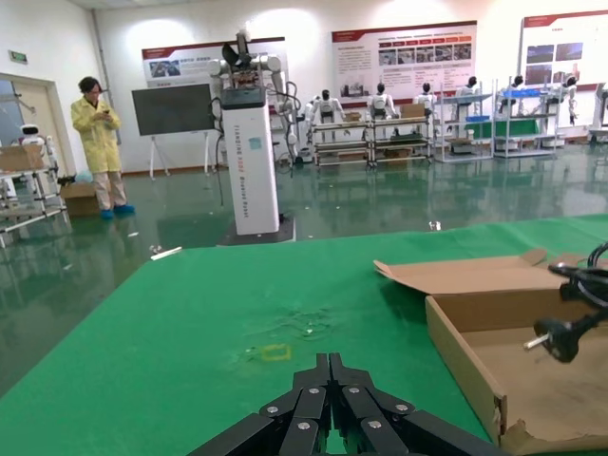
> Which object lies further away from the lens, the surface at (73, 219) or the wider box near (494, 328)?
The surface at (73, 219).
> Which object lies further away from the lens, the surface at (30, 234) or the surface at (104, 62)?
The surface at (104, 62).
> Which object lies further away from the lens, the surface at (212, 311) or the surface at (496, 199)?
The surface at (496, 199).
> Which object lies further away from the lens, the surface at (411, 42) or the surface at (255, 131)?
The surface at (411, 42).
> What's the as-the-crow-flies distance from the wider box near (494, 328) to the surface at (212, 311)? Round it.
Approximately 44 cm.
> What is the direct line distance between the surface at (30, 234) and the surface at (73, 219)? Round it.
Approximately 49 cm.
